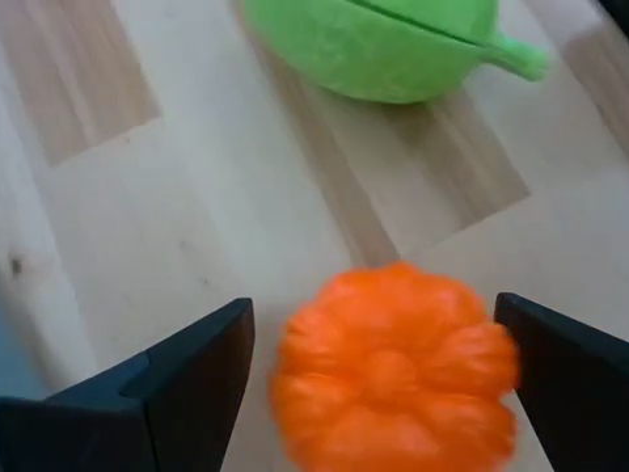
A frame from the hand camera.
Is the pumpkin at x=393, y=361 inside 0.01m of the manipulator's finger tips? no
